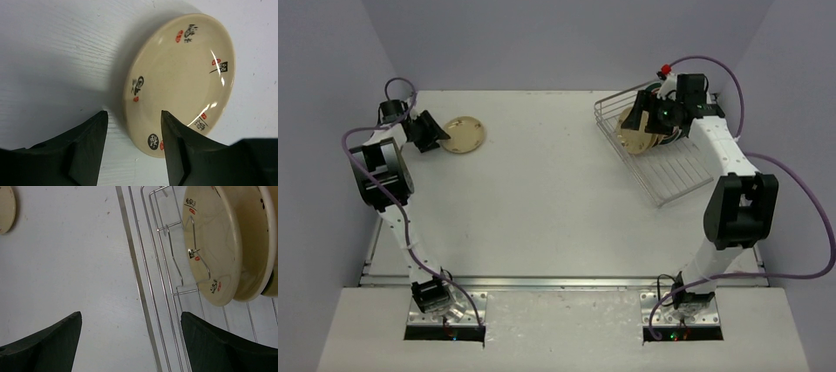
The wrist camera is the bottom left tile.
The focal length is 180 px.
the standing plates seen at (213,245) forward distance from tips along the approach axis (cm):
11
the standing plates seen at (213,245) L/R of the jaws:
right
